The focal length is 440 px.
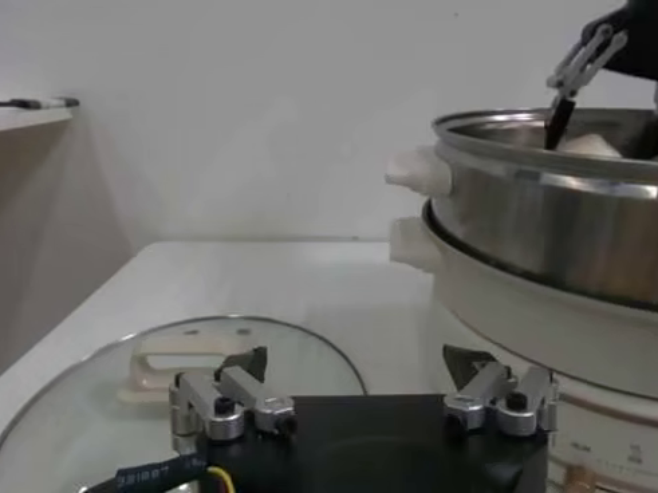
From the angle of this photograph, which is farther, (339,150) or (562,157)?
(339,150)

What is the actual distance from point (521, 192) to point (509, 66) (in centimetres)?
44.2

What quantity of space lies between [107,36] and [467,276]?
60.6 centimetres

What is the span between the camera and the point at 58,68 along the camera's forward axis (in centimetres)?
63.9

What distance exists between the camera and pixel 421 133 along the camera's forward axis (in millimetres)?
639

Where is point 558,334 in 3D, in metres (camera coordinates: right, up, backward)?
(0.131, -0.050, -0.249)

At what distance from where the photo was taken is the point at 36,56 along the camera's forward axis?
63.5cm

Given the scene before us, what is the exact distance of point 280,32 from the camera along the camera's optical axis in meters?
0.60

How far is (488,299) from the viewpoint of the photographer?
0.28 m

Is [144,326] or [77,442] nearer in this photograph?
[77,442]

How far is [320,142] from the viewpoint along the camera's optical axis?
0.65m

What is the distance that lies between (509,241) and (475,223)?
30 millimetres

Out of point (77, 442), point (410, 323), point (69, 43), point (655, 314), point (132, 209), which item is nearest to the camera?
point (655, 314)

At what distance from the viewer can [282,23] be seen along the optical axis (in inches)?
23.55

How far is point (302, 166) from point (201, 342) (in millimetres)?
384

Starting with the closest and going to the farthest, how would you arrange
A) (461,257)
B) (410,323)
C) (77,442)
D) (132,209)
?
(461,257), (77,442), (410,323), (132,209)

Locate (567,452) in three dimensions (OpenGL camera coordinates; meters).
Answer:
(0.147, -0.127, -0.266)

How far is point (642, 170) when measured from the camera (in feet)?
0.65

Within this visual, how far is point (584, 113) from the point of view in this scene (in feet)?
1.38

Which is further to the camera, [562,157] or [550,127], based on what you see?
[550,127]

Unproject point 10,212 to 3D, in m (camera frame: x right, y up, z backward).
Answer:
(-0.526, 0.056, -0.725)

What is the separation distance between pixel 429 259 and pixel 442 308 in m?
0.05

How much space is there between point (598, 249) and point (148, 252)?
0.61 meters
